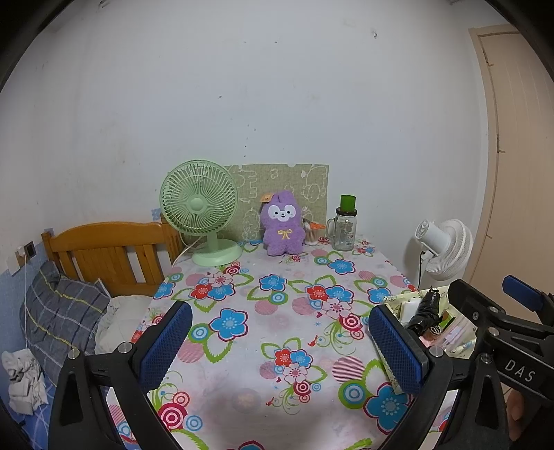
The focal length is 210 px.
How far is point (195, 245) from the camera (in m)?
0.784
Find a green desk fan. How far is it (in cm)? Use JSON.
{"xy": [199, 197], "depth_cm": 51.2}
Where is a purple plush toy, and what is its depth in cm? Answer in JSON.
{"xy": [281, 217], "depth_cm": 69.6}
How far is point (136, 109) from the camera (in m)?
0.554
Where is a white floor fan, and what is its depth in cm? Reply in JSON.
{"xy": [447, 241], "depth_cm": 70.7}
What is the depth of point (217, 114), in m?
0.622
